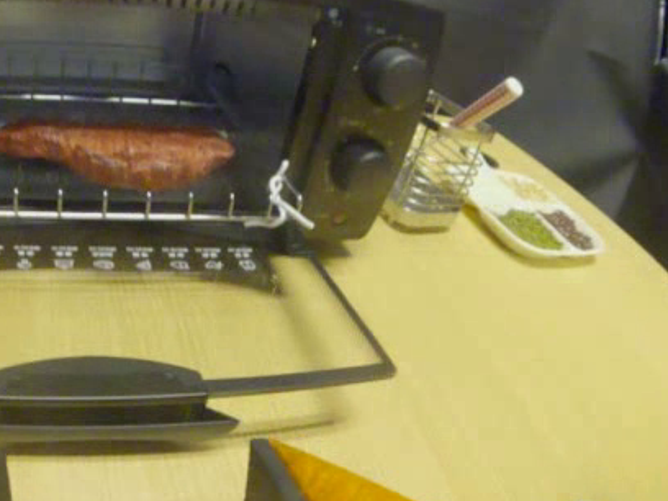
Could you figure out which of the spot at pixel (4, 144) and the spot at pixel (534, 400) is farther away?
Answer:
The spot at pixel (534, 400)
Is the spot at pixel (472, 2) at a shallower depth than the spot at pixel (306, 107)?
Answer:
No
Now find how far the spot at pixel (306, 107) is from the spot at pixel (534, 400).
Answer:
~256 mm
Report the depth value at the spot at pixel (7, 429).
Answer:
~164 mm
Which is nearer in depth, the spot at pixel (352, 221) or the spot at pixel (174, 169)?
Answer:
The spot at pixel (174, 169)
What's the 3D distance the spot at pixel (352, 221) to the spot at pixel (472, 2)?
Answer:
~587 mm
